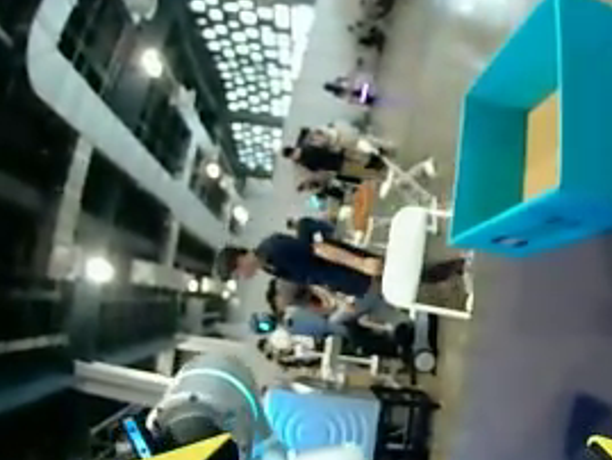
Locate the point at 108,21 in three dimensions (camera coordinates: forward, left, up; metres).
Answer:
(5.802, 2.854, 2.844)

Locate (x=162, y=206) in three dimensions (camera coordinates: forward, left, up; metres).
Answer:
(7.609, 2.360, 0.411)

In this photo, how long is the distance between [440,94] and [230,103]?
13.958ft

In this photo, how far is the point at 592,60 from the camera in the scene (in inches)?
18.75

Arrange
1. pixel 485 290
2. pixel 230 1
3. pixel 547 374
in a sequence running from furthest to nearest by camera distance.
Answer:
pixel 230 1 > pixel 485 290 > pixel 547 374

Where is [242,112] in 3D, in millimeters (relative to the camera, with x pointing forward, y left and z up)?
(7735, 1097, 1920)

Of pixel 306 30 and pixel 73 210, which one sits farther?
pixel 306 30

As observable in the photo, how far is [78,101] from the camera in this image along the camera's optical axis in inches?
219.26

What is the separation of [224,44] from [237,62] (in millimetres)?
380

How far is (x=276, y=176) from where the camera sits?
7256 mm

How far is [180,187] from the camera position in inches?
302.93

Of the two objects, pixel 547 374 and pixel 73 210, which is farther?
pixel 73 210

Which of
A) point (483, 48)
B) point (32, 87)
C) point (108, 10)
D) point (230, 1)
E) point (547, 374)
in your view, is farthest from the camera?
point (230, 1)

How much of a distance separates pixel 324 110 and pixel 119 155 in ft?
10.175

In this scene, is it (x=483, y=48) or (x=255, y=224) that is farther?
(x=255, y=224)

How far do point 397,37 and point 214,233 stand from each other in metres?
4.133

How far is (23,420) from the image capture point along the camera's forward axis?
4858 millimetres

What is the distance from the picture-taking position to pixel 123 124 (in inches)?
261.75

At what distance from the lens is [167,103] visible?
290.70 inches

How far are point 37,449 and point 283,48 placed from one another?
662.4 centimetres

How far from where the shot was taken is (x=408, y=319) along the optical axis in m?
3.721

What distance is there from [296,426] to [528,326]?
9.437ft

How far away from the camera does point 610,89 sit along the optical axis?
47.0cm
